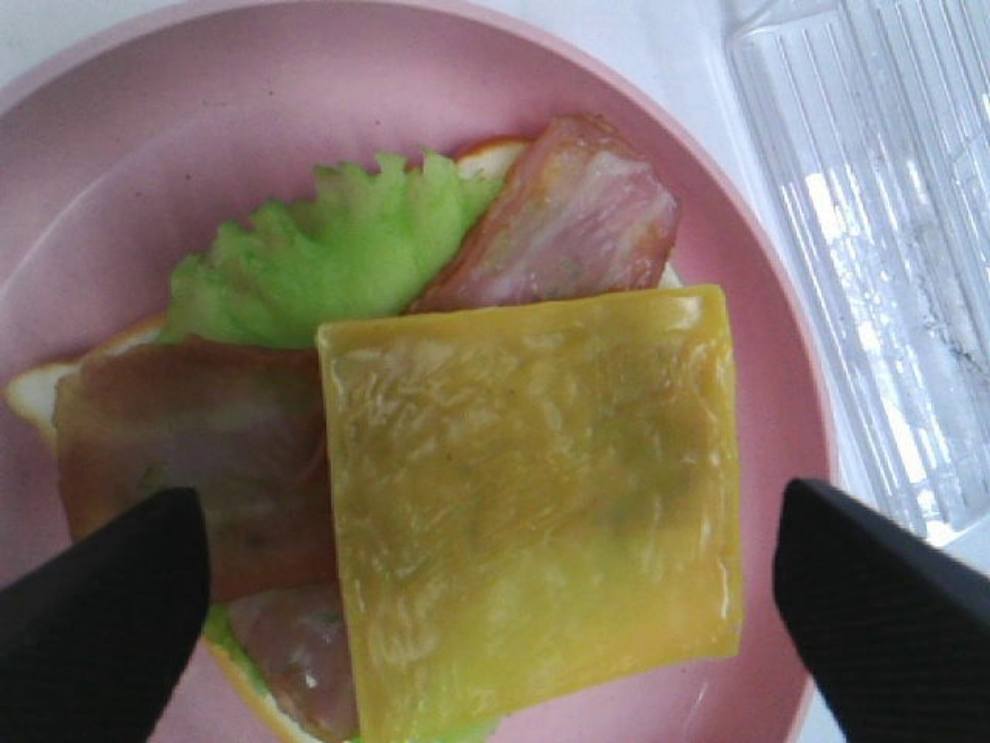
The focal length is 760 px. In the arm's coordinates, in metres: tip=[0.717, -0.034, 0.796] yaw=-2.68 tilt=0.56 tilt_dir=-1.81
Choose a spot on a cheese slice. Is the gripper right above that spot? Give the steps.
Cheese slice: pixel (534, 471)
Where the gripper would land: (441, 513)
Error right in the image ~ 0.019 m
Error up in the image ~ 0.007 m
Image right, in the arm's axes = (cos(yaw), sin(yaw)) = (cos(-2.68), sin(-2.68)) = (-0.895, -0.445)
Image up, in the arm's axes = (-sin(yaw), cos(yaw)) = (0.445, -0.895)
Move = error right * image right + error up * image up = 0.019 * (-0.895, -0.445) + 0.007 * (0.445, -0.895) = (-0.014, -0.015) m
Target = tip + move = (0.717, -0.034) + (-0.014, -0.015) = (0.703, -0.049) m
Distance to move = sqrt((-0.014)**2 + (-0.015)**2) = 0.021 m
Lined up (within 0.02 m)? 0.021 >= 0.02, so no
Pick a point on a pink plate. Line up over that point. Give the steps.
Pink plate: pixel (201, 109)
Where the gripper would land: (441, 513)
Error right in the image ~ -0.042 m
Error up in the image ~ 0.079 m
Image right, in the arm's axes = (cos(yaw), sin(yaw)) = (cos(-2.68), sin(-2.68)) = (-0.895, -0.445)
Image up, in the arm's axes = (-sin(yaw), cos(yaw)) = (0.445, -0.895)
Move = error right * image right + error up * image up = -0.042 * (-0.895, -0.445) + 0.079 * (0.445, -0.895) = (0.073, -0.052) m
Target = tip + move = (0.717, -0.034) + (0.073, -0.052) = (0.790, -0.086) m
Distance to move = sqrt(0.073**2 + (-0.052)**2) = 0.090 m
Lined up before the move (within 0.02 m)? 0.090 >= 0.02, so no
